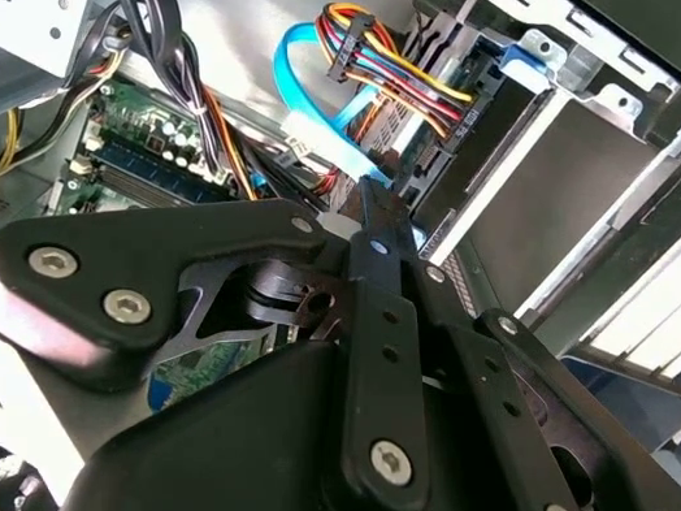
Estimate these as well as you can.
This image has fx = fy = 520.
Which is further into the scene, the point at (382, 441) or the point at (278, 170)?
point at (278, 170)

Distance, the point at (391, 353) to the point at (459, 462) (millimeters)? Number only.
20

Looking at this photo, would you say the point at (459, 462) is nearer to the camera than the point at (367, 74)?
yes

